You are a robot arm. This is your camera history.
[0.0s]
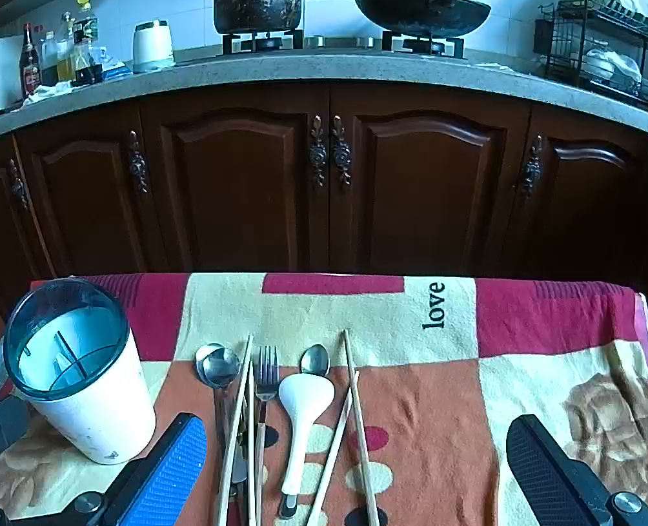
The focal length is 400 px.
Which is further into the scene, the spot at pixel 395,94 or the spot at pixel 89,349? spot at pixel 395,94
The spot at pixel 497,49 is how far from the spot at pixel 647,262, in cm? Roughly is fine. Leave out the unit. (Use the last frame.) 81
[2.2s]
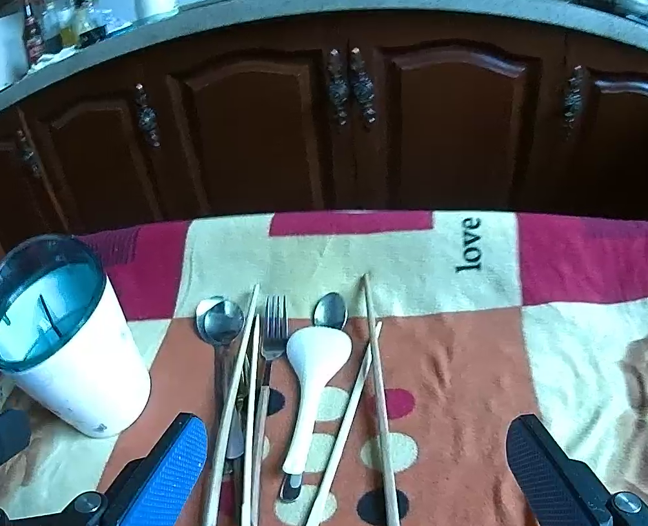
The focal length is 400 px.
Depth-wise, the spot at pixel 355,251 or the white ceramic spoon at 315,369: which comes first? white ceramic spoon at 315,369
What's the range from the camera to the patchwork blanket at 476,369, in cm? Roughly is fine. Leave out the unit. 30
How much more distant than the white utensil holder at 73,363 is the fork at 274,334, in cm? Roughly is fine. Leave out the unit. 13
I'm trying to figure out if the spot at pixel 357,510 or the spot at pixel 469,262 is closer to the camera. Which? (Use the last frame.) spot at pixel 357,510
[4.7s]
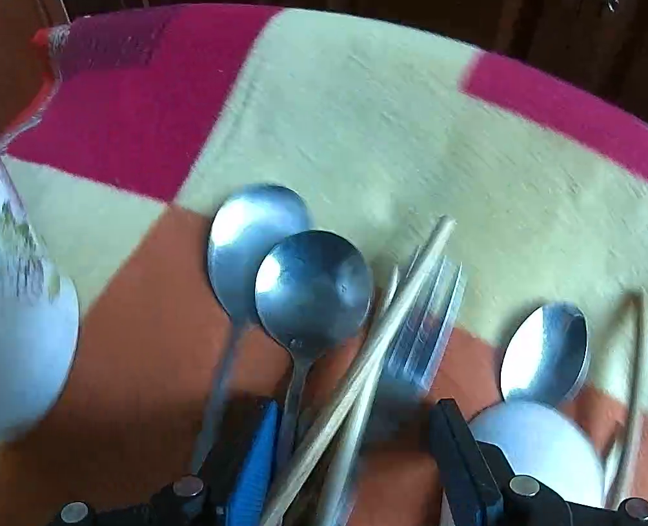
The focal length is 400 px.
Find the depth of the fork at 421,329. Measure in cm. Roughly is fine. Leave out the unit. 12
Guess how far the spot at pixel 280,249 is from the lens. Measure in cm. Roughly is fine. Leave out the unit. 14
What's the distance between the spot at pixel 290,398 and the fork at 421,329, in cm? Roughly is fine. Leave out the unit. 5
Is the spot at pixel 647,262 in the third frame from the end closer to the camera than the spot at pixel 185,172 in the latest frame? no
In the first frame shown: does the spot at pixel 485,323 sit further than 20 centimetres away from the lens yes
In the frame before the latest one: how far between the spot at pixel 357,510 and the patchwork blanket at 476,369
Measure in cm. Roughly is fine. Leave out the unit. 15
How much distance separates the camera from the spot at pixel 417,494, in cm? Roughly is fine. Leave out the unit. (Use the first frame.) 28
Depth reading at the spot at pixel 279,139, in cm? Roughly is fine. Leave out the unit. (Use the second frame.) 76
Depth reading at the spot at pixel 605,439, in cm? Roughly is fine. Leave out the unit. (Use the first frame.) 30
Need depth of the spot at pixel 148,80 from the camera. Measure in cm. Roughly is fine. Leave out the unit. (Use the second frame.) 69
